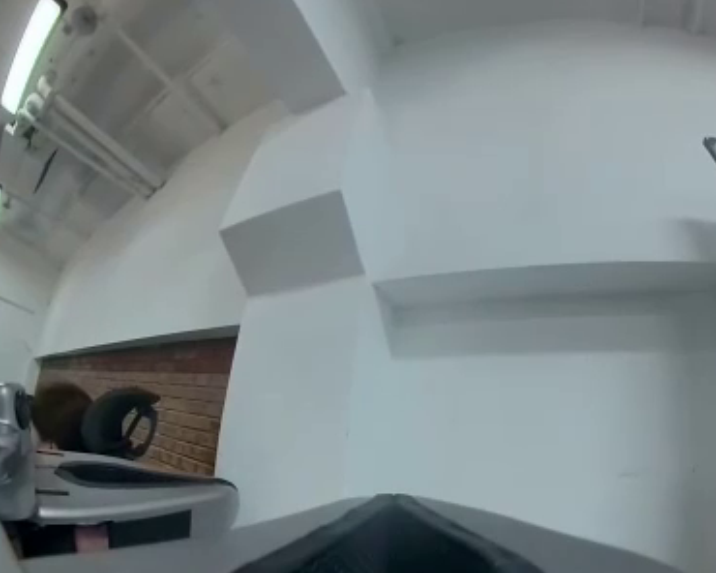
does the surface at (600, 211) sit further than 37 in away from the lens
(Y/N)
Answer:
N
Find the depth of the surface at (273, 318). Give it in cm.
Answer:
78.2
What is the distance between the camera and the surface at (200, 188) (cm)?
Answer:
173.5
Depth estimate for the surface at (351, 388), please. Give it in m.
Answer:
0.578
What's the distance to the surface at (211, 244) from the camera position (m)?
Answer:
1.290
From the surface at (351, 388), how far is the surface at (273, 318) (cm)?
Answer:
31.8
